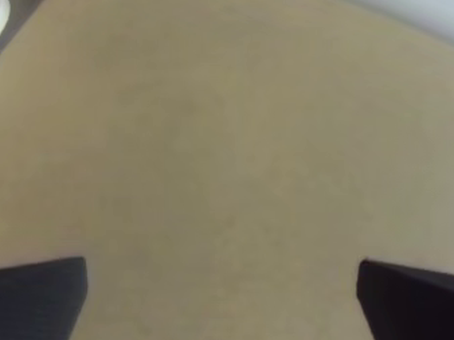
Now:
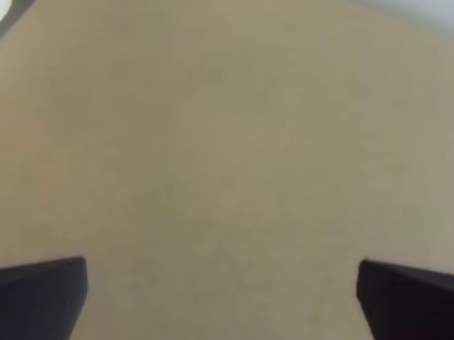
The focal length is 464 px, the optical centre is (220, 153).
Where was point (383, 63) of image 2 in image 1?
[399, 81]
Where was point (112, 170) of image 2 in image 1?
[110, 207]
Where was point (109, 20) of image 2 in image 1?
[111, 34]
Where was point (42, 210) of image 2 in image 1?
[39, 251]
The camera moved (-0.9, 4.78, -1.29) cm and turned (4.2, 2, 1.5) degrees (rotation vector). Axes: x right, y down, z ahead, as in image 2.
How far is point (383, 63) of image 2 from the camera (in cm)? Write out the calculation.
Match in image 1: (399, 81)
Lens distortion: too large to triangulate
Estimated depth ≈ 43.8 cm
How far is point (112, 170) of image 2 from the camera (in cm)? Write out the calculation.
Match in image 1: (110, 207)
Lens distortion: small
Without the rotation = (110, 207) rotated by (-4.2, -2, -1.5) degrees = (93, 246)
Parallax in y = 246 − 170 = 76 px
Pixels from centre = 246 − 153 = 93 px
Depth = (focal length × move down − pixels from centre × move ahead) / parallax = (464 × 4.78 − 93 × (-1.29)) / 76 = (2217.92 − (-119.97)) / 76 = 2337.89 / 76 = 30.8 cm
